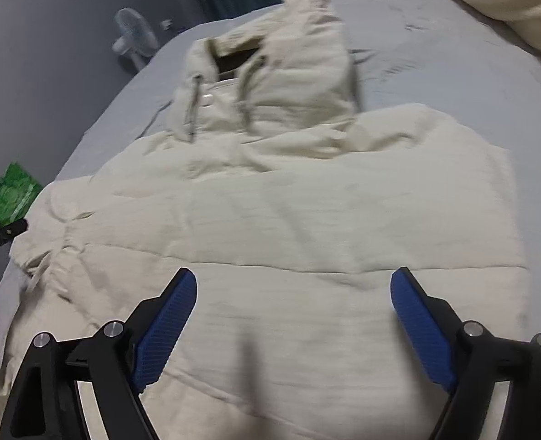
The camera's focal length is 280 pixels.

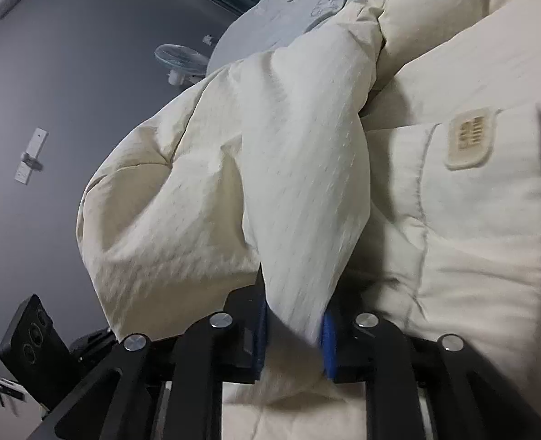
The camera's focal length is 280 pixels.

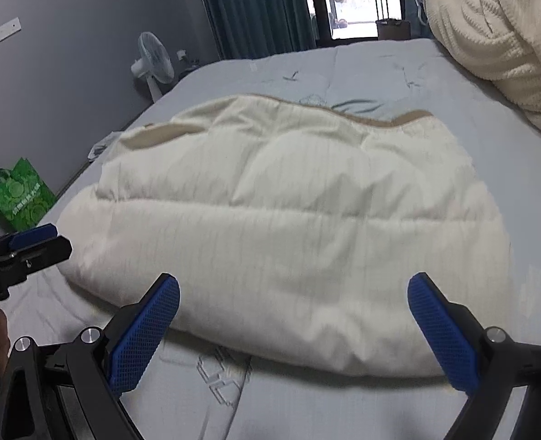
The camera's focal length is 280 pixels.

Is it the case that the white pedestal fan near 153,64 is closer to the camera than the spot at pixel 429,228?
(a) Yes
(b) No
(b)
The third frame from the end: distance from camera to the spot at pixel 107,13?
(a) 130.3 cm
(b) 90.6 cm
(a)
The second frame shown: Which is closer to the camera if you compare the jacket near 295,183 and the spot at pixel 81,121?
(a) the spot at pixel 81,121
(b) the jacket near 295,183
(b)
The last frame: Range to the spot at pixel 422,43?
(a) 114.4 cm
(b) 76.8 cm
(b)
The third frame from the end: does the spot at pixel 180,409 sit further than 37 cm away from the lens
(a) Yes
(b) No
(b)
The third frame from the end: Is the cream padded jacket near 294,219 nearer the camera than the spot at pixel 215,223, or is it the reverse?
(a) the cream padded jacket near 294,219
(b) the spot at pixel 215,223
(a)
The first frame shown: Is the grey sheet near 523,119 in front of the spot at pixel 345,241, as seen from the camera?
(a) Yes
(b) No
(b)
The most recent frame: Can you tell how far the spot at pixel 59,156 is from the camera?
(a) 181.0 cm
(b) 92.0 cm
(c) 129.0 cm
(c)
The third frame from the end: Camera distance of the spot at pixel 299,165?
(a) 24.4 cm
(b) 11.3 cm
(a)
